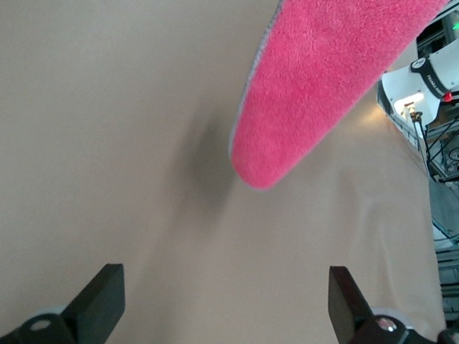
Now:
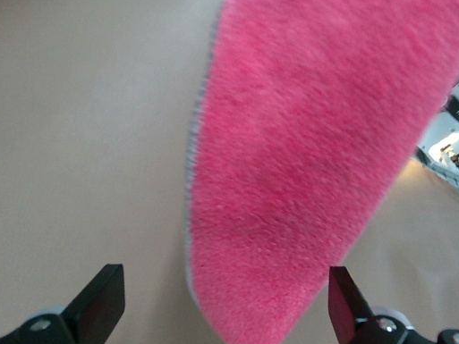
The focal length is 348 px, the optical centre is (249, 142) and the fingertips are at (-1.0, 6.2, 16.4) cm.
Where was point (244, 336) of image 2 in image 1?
[255, 173]
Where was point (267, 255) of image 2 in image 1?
[284, 124]
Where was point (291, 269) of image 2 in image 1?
[294, 135]
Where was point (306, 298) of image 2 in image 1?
[296, 156]
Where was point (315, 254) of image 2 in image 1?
[309, 129]
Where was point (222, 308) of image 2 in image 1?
[248, 153]
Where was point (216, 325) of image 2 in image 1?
[241, 164]
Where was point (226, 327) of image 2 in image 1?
[247, 166]
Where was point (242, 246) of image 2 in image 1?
[273, 116]
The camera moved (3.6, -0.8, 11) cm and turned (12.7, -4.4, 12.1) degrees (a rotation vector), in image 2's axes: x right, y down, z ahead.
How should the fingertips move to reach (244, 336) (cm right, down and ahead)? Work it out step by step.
In image 1: (255, 173)
Lens distortion: small
Without the rotation = (255, 173) rotated by (-12.7, 4.4, -12.1) degrees = (298, 248)
Parallax in y = 248 - 336 = -88 px
Pixels from centre = 248 - 142 = 106 px
Depth = (focal length * move down - pixels from centre * move ahead) / parallax = (348 * (-0.8) - 106 * 11) / (-88) = (-278.4 - 1166) / (-88) = -1444.4 / (-88) = 16.4 cm
Right of the camera = (x - centre x) * depth / focal length = (244 - 249) * 16.4 / 348 = -0.2 cm
Down from the camera = (y - centre y) * depth / focal length = (336 - 142) * 16.4 / 348 = 9.1 cm
Offset = (right, down, depth) - fingertips = (-0.2, 9.1, 16.4) - (-1.0, 6.2, 16.4) = (0.8, 2.9, 0.0) cm
Between the fingers? no
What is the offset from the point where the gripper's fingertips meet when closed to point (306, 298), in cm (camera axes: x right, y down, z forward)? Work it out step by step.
In image 1: (296, 156)
Lens distortion: small
Without the rotation = (296, 156) rotated by (-12.7, 4.4, -12.1) degrees = (336, 222)
Parallax in y = 222 - 298 = -76 px
Pixels from centre = 222 - 142 = 80 px
Depth = (focal length * move down - pixels from centre * move ahead) / parallax = (348 * (-0.8) - 80 * 11) / (-76) = (-278.4 - 880) / (-76) = -1158.4 / (-76) = 15.2 cm
Right of the camera = (x - centre x) * depth / focal length = (306 - 249) * 15.2 / 348 = 2.5 cm
Down from the camera = (y - centre y) * depth / focal length = (298 - 142) * 15.2 / 348 = 6.8 cm
Offset = (right, down, depth) - fingertips = (2.5, 6.8, 15.2) - (-1.0, 6.2, 16.4) = (3.5, 0.6, -1.2) cm
Between the fingers? maybe
